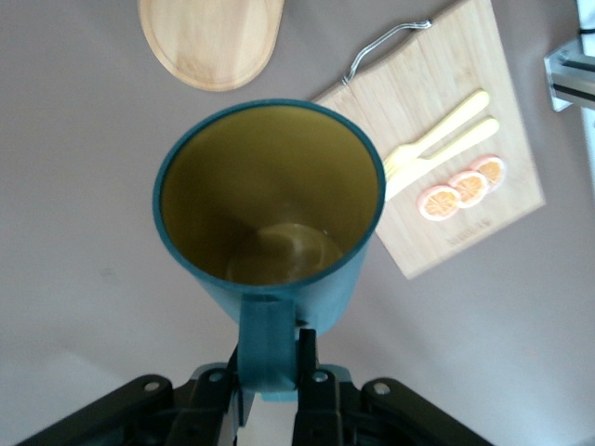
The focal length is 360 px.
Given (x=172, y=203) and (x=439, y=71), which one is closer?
(x=172, y=203)

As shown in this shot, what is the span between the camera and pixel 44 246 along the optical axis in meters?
0.488

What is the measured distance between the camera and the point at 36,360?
59.7cm

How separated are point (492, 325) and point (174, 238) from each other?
763 millimetres

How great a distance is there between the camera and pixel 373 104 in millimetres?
432

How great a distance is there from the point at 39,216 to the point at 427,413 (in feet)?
1.732

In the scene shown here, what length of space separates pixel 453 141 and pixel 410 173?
67 mm

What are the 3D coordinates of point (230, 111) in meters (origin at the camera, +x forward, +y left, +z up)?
(0.145, 0.028, 0.047)

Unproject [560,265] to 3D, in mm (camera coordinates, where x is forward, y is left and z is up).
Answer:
(659, -479, -71)

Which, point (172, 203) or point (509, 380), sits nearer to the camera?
point (172, 203)

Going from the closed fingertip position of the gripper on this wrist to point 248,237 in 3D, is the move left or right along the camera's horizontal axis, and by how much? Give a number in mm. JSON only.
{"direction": "left", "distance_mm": 19}

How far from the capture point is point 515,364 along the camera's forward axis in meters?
0.818

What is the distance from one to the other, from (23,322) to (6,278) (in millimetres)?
89

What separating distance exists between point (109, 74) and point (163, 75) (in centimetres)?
5.7

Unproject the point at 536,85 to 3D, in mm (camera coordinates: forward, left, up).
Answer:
(463, -307, 184)

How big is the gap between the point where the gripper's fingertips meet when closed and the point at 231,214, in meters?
0.075

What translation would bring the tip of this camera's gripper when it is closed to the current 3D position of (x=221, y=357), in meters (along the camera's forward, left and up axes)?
(0.495, 0.134, -0.177)

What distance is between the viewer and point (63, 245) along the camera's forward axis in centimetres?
49.2

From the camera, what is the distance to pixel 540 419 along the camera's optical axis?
3.231ft

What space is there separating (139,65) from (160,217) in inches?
13.29

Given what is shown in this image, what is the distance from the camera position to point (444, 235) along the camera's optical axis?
56.4 centimetres

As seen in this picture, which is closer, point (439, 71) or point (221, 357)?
point (439, 71)

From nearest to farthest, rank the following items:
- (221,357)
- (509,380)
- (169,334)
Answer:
(169,334) < (221,357) < (509,380)

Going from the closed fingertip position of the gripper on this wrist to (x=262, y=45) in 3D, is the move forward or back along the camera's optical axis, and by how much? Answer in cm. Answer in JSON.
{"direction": "forward", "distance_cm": 22.3}

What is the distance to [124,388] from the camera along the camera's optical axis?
0.110m

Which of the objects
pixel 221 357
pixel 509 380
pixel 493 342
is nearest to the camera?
pixel 221 357

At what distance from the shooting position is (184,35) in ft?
1.219
